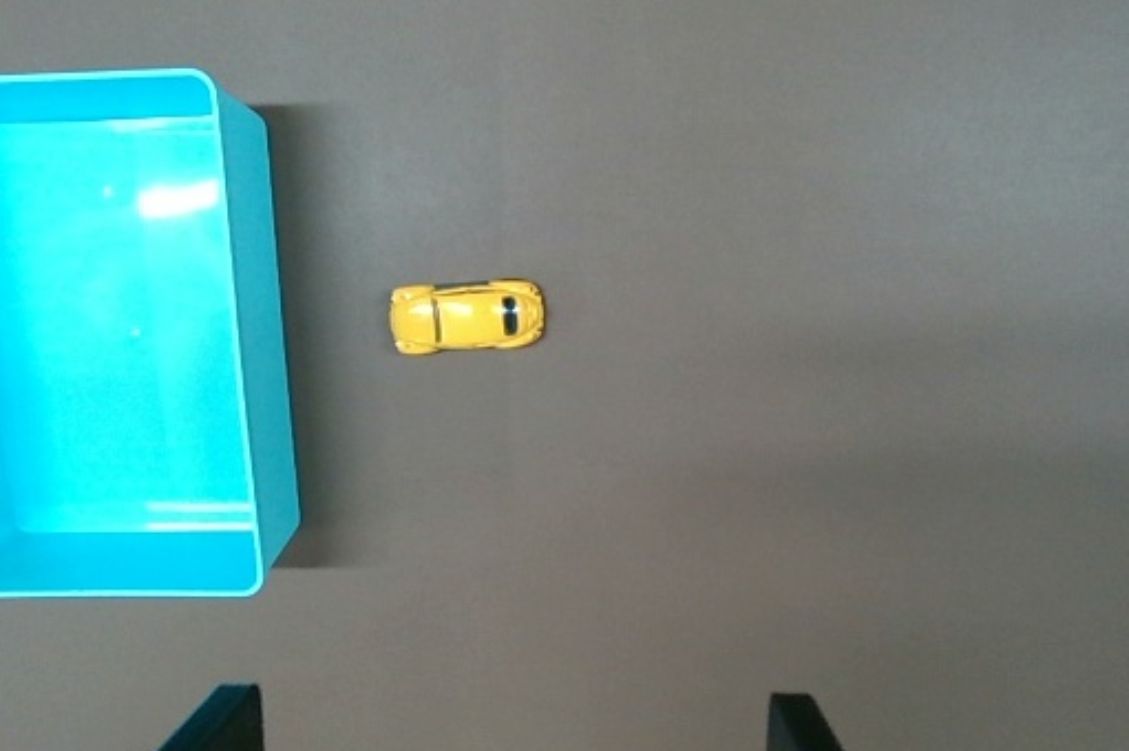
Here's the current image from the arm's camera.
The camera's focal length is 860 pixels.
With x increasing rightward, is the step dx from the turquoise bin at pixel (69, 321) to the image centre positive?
Yes.
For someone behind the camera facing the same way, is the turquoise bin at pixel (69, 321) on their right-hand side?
No.
